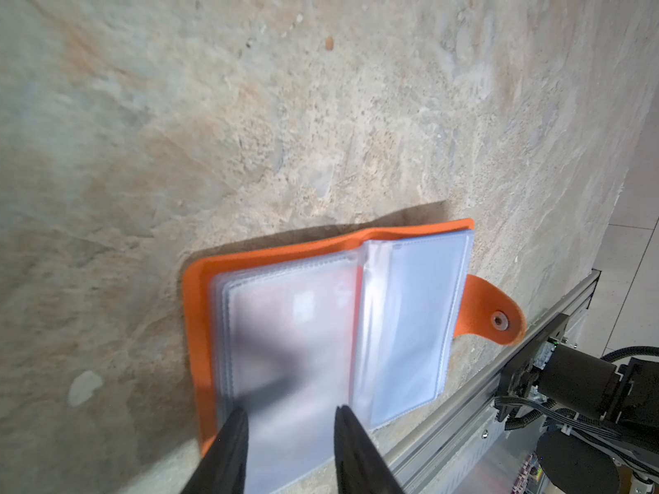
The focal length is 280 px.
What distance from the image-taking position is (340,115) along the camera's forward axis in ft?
0.336

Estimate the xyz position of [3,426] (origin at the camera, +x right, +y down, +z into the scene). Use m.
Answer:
(-0.078, 0.040, 0.053)

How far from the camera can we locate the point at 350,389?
0.121 metres

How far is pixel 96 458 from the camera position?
67 millimetres

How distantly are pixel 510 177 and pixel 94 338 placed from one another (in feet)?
0.822

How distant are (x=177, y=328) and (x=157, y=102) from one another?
0.057 meters

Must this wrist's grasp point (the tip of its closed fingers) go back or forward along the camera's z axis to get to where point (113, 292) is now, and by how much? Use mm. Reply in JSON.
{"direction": "back", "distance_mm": 26}

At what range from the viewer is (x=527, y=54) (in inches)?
7.41

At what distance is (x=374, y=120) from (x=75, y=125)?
0.314 ft

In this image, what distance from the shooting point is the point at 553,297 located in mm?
414

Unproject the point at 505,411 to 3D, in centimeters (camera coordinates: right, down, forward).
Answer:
(19.7, 17.5, 33.6)

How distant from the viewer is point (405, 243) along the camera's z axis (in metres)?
0.123

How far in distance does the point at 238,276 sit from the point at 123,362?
0.126 feet

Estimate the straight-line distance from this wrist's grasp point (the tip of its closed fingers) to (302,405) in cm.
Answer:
1.5

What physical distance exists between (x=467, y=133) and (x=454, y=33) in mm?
46

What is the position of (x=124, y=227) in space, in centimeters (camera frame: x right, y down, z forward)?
(-5.2, -0.5, 6.3)

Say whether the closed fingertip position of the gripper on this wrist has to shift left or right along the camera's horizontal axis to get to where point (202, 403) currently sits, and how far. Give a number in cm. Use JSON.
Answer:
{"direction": "left", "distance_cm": 2.7}

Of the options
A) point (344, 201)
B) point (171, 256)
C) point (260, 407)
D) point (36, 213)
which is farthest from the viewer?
point (344, 201)

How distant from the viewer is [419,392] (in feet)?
0.509

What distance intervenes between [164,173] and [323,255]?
56 mm

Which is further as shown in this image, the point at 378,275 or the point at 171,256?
the point at 378,275

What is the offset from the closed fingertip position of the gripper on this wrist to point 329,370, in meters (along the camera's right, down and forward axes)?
(0.014, -0.009, 0.020)

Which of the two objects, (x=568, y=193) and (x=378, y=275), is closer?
(x=378, y=275)

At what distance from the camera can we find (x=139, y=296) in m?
0.068

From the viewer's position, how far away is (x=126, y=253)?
0.064 m

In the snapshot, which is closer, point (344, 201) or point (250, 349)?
point (250, 349)

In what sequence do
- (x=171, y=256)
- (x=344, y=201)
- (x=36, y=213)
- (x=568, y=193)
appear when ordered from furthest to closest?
(x=568, y=193) > (x=344, y=201) > (x=171, y=256) > (x=36, y=213)
